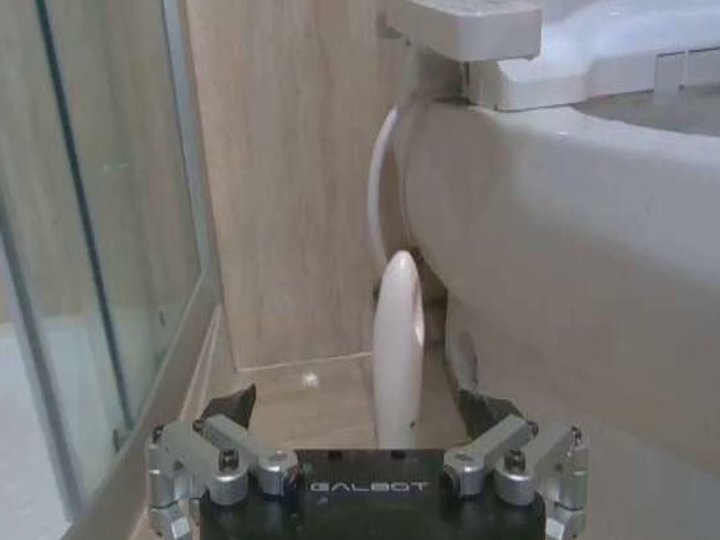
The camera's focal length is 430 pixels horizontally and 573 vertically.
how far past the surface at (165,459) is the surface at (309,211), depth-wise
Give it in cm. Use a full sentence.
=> The depth of the surface at (309,211) exceeds that of the surface at (165,459) by 64.9 centimeters.
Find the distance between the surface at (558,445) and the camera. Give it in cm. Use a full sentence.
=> The estimated depth of the surface at (558,445) from the camera is 13.5 centimeters.
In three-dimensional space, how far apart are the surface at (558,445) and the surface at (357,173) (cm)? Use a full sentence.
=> The vector from the surface at (558,445) to the surface at (357,173) has a length of 68.3 centimeters.
